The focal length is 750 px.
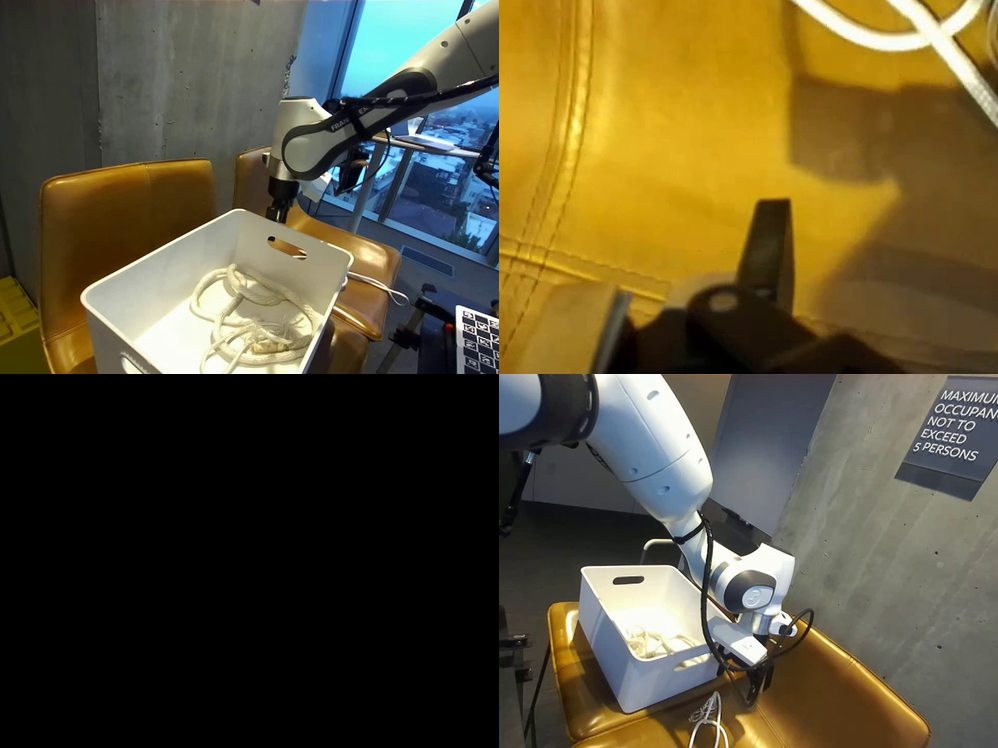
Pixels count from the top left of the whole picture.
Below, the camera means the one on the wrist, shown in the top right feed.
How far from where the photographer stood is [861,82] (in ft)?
0.81

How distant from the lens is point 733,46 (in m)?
0.26

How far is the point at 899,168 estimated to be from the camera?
0.25 m

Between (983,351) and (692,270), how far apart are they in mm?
105

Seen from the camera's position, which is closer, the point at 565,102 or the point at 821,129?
the point at 821,129

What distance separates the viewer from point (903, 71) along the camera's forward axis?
24.1 cm

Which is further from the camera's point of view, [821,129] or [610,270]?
[610,270]

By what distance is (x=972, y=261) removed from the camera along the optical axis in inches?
9.96

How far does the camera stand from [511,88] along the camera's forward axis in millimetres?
281

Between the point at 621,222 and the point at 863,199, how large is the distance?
0.09 m

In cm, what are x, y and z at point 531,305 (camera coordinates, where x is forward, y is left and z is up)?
(27.7, 7.3, -4.0)

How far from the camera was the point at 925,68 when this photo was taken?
0.24 metres

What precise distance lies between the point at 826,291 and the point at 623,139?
0.295 feet

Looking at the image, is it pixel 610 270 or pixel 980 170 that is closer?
pixel 980 170

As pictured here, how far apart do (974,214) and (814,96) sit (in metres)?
0.07

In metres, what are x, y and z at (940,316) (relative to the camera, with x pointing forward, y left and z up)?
(0.256, -0.066, -0.045)

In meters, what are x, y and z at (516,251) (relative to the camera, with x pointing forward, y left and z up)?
(0.286, 0.081, -0.023)

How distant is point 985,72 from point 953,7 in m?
0.02

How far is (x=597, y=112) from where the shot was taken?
0.906ft

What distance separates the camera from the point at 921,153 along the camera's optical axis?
248mm
